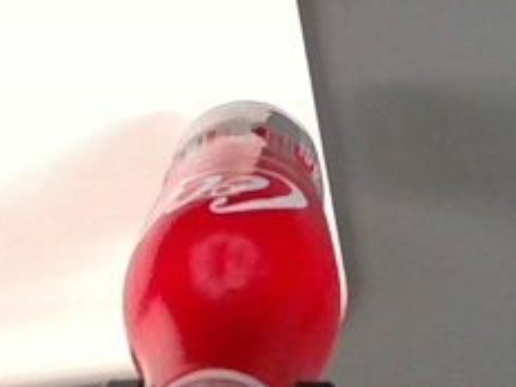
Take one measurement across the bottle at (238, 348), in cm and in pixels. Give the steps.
Real span ≈ 4.2 cm
Edges: (132, 348), (330, 348)
Span in the image = 330 − 132 = 198 px
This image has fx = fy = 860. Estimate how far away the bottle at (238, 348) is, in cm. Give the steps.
Depth = focal length × real span / span in the image = 860 × 4.2 / 198 = 18.2 cm
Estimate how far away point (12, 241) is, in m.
0.425
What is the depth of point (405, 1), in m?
0.386
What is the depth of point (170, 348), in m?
0.167
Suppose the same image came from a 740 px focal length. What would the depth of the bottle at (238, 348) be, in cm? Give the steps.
Depth = focal length × real span / span in the image = 740 × 4.2 / 198 = 15.7 cm
